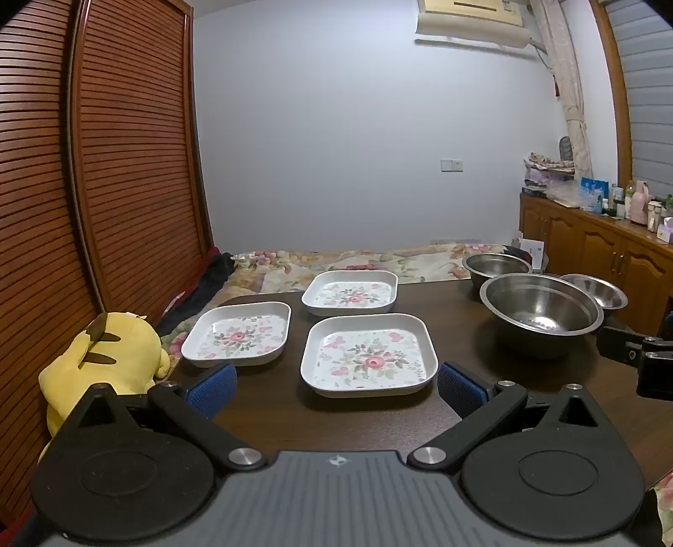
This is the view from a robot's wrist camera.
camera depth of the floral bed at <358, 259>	151.1 centimeters
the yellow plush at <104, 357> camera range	54.3 centimeters
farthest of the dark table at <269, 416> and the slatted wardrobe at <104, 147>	The slatted wardrobe
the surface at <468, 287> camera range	52.9 centimeters
